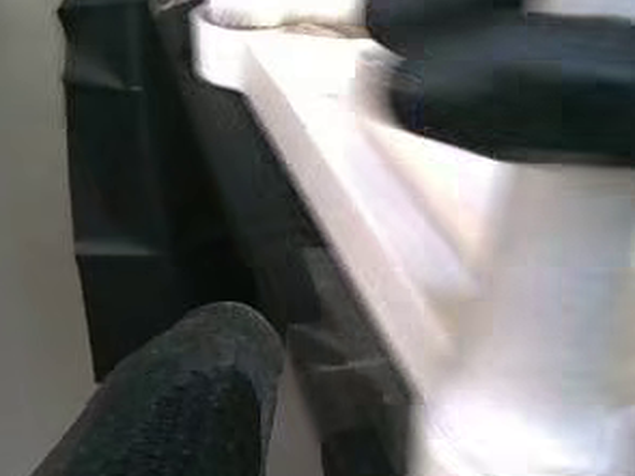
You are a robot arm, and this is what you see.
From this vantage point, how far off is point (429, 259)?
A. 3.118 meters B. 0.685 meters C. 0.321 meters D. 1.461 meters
C

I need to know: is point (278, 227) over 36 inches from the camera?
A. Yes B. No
B

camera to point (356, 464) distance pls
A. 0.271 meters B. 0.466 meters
A

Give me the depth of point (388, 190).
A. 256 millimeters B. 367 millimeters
B

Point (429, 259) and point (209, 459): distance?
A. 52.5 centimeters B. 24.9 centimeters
B

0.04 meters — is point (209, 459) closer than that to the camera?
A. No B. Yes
A

